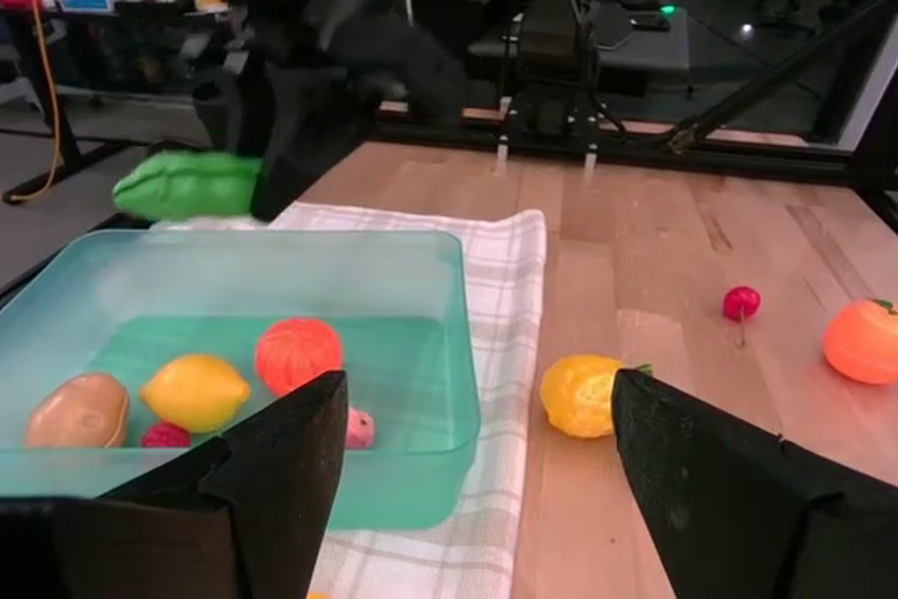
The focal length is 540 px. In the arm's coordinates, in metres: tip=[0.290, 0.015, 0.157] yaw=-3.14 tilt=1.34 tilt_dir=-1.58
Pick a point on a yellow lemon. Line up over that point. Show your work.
Yellow lemon: at (197, 391)
Going straight down, the gripper lands: below the picture
Gap right in the picture: about -0.131 m
Gap up in the picture: about 0.129 m
Picture right, in the arm's axes = (cos(yaw), sin(yaw)) = (cos(-3.14), sin(-3.14)) = (-1.000, -0.002)
Picture up, in the arm's axes = (-sin(yaw), cos(yaw)) = (0.002, -1.000)
Move = gap right * picture right + gap up * picture up = -0.131 * (-1.000, -0.002) + 0.129 * (0.002, -1.000) = (0.131, -0.129) m
Target = tip + move = (0.290, 0.015) + (0.131, -0.129) = (0.421, -0.114) m
Length of the move = sqrt(0.131^2 + (-0.129)^2) = 0.184 m
Already lined up (within 0.02 m)? 0.184 >= 0.02, so no
